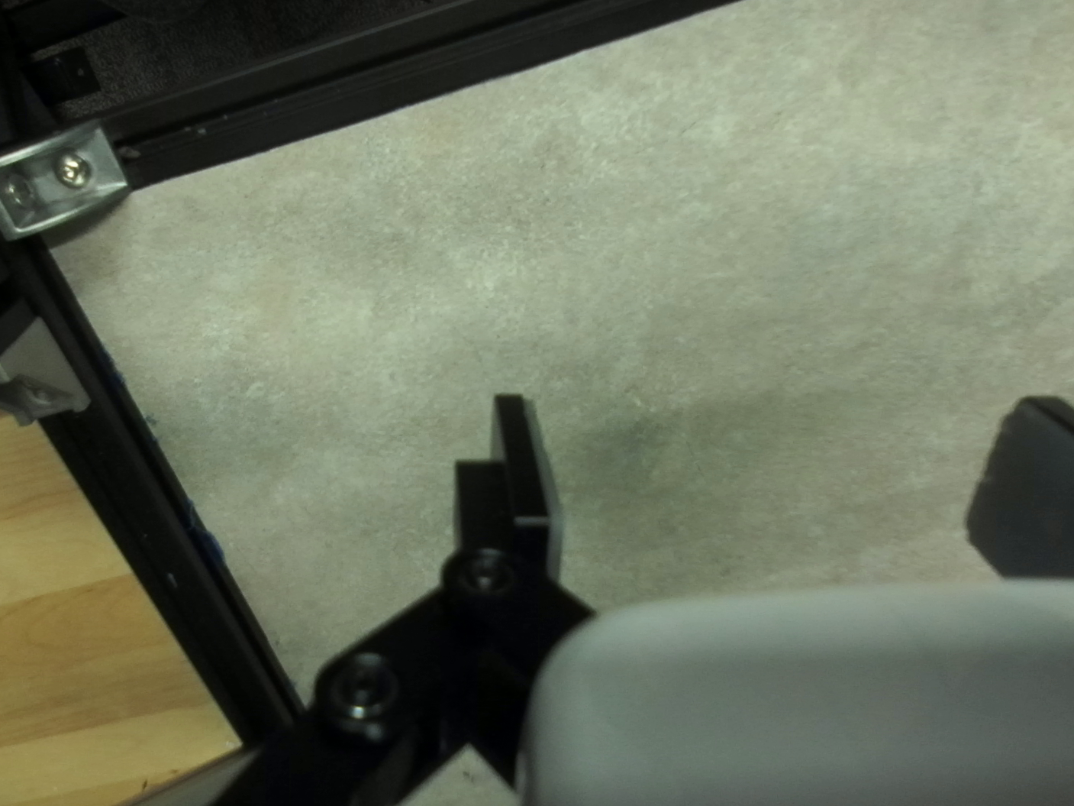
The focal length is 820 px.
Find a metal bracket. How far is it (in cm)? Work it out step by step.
Position in the image: (53, 180)
Endpoints: (34, 144), (64, 221)
Size in pixels = √((64 - 34)² + (221 - 144)²) = 83 px
Actual size ≈ 2.0 cm
Distance = focal length × actual size / size in pixels = 820 × 2.0 / 83 = 19.8 cm
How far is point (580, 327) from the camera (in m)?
0.247
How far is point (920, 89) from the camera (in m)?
0.214
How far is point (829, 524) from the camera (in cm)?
28.8
